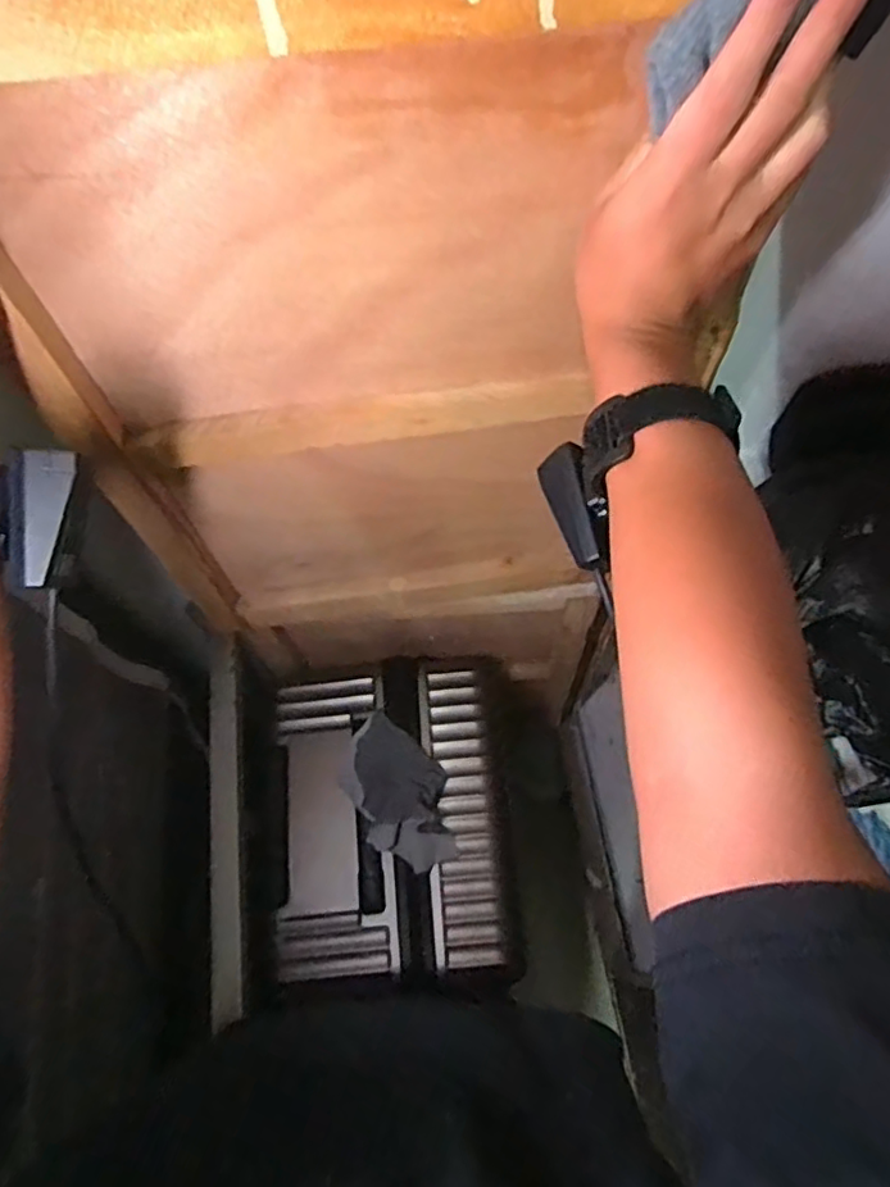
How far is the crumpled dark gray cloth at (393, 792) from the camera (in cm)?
80.7
